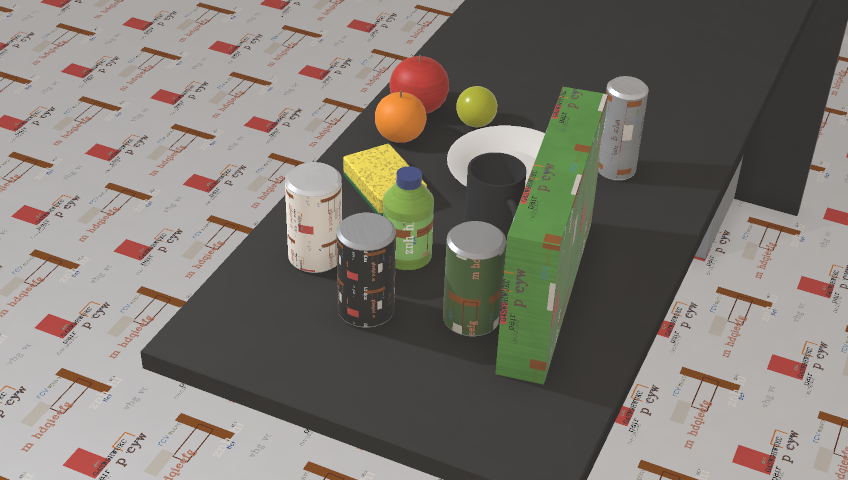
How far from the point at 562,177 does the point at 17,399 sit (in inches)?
62.91

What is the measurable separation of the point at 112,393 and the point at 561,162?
4.909 feet

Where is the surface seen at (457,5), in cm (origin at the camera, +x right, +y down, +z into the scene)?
(9.9, -69.6, 395.9)

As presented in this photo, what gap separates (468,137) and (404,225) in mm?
278

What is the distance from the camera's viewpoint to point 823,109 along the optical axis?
3007 mm

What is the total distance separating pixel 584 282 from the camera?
5.263 ft

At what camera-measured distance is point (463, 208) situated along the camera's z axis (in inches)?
67.41

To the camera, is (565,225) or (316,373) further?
(316,373)

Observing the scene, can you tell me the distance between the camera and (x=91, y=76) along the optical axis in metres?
3.596

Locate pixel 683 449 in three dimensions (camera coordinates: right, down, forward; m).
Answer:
(0.506, 0.408, 2.599)

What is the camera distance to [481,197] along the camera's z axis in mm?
1575

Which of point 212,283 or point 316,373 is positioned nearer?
point 316,373

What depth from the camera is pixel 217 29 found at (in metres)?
3.810

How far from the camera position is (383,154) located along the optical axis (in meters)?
1.748

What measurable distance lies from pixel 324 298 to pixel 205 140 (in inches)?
74.27

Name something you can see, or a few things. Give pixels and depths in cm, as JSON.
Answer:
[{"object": "bottle", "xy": [410, 218], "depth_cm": 156.4}, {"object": "can", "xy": [366, 269], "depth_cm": 147.1}]

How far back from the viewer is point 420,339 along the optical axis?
59.76 inches

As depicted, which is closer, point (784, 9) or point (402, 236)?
point (402, 236)
